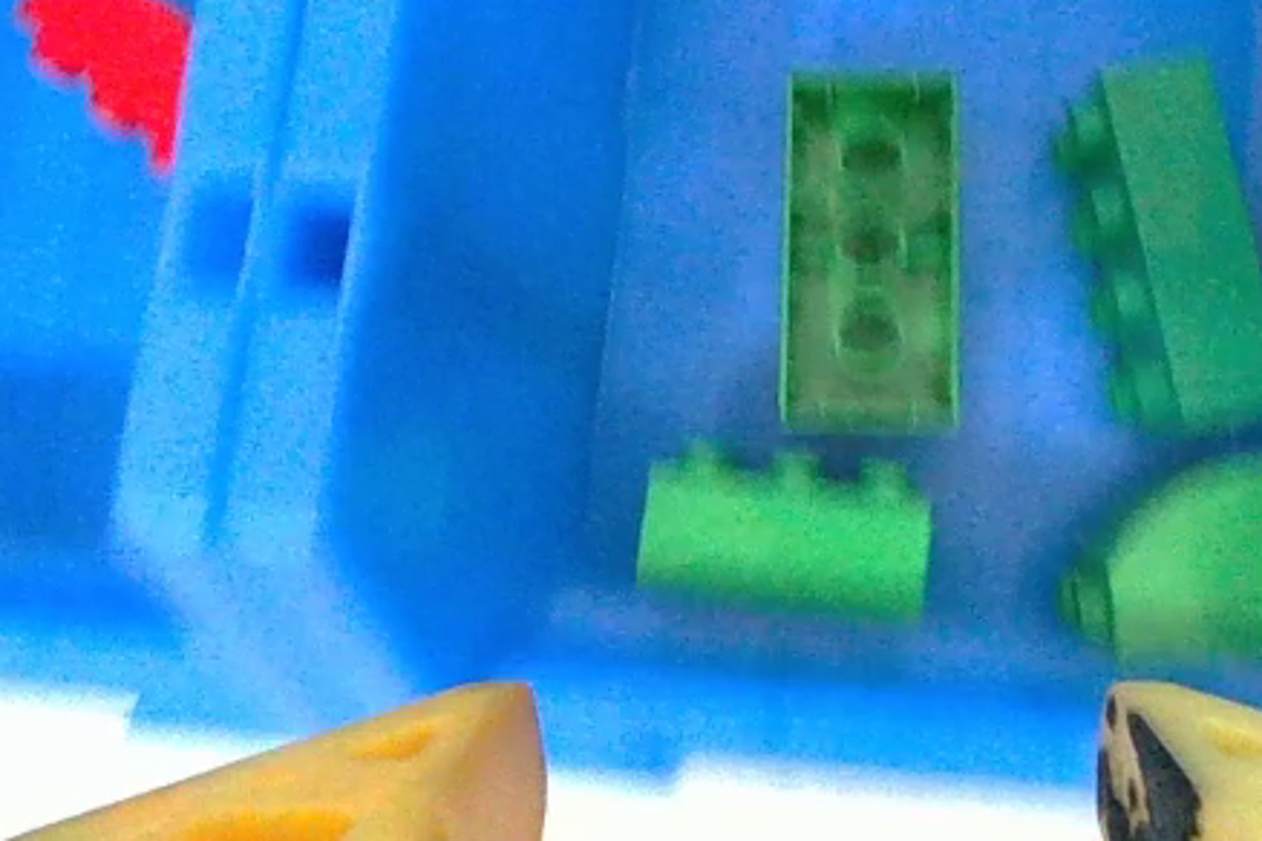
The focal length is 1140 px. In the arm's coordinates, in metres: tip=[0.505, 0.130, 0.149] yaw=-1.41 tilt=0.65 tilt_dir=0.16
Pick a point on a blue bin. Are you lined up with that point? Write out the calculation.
Blue bin: pixel (413, 200)
Where the gripper would land, going straight down: (819, 646)
Gap right in the image ≈ -0.046 m
Gap up in the image ≈ 0.055 m
Image right, in the arm's axes = (cos(yaw), sin(yaw)) = (cos(-1.41), sin(-1.41)) = (0.160, -0.987)
Image up, in the arm's axes = (-sin(yaw), cos(yaw)) = (0.987, 0.160)
Move = gap right × image right + gap up × image up = -0.046 × (0.160, -0.987) + 0.055 × (0.987, 0.160) = (0.047, 0.054) m
Goal = tip + move = (0.505, 0.130) + (0.047, 0.054) = (0.552, 0.184) m
Length of the move = √(0.047² + 0.054²) = 0.072 m
Lined up (within 0.02 m)? 0.072 ≥ 0.02, so no
